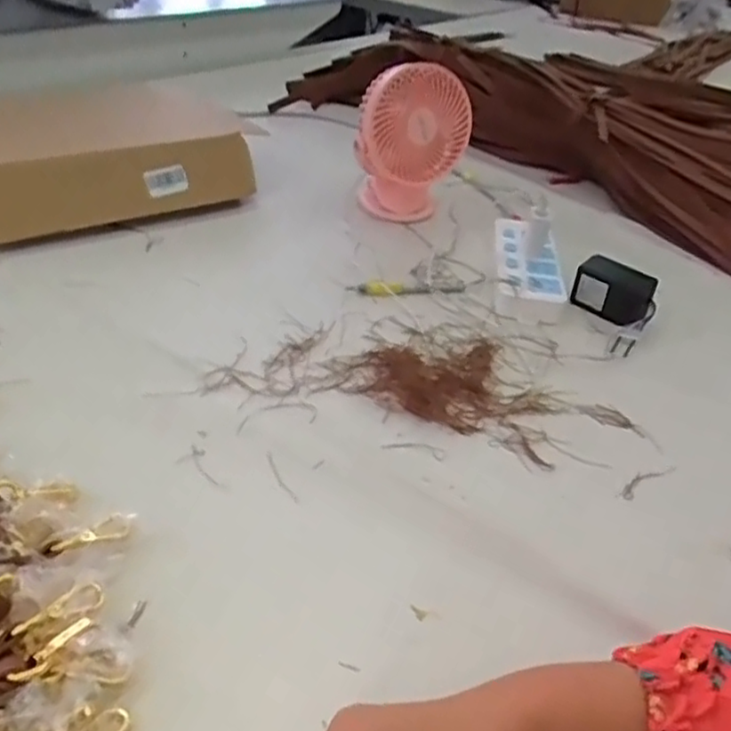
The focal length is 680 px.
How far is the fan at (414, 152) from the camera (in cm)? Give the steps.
Endpoints: (413, 63), (413, 222)
True span ≈ 19.8 cm
Span in the image = 222 - 63 = 159 px
Depth = focal length * true span / span in the image = 680 * 19.8 / 159 = 84.7 cm
